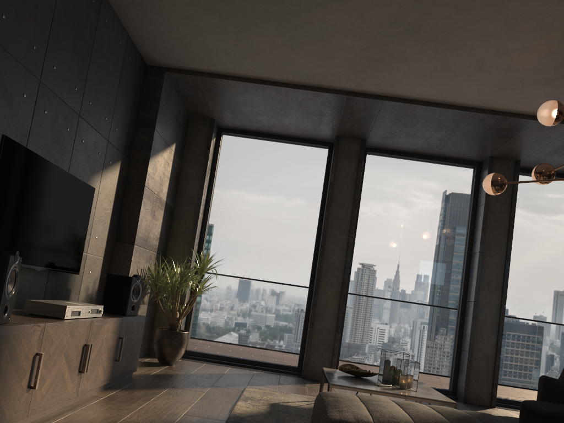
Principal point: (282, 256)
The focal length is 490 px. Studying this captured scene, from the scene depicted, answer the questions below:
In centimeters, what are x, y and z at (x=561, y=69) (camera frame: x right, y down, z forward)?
(228, -152, 397)

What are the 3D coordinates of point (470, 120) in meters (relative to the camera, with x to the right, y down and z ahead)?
(1.97, -1.41, 5.08)

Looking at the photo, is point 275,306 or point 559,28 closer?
point 559,28

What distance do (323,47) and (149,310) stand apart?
134 inches

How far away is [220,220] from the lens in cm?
630

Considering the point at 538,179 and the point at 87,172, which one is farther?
the point at 538,179

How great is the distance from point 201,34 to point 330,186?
7.98ft

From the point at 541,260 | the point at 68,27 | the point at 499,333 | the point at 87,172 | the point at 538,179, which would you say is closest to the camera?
the point at 68,27

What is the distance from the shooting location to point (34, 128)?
3174 mm

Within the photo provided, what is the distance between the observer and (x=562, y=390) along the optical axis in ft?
7.29

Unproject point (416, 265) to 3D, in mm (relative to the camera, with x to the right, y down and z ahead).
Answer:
(1706, 123, 6186)

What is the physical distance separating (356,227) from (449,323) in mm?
1678

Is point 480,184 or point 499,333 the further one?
point 480,184

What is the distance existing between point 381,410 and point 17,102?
2769mm

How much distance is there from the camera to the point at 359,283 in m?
6.18

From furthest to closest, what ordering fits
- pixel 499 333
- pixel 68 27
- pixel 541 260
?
pixel 541 260 → pixel 499 333 → pixel 68 27

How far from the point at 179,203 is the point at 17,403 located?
3864mm

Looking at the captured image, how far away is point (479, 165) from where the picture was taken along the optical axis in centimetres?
626

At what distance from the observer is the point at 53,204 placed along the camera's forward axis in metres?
3.38

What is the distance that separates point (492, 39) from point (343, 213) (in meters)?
2.69

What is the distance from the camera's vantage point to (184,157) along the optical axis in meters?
6.12

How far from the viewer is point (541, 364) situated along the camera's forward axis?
19.8ft

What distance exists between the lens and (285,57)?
443 centimetres
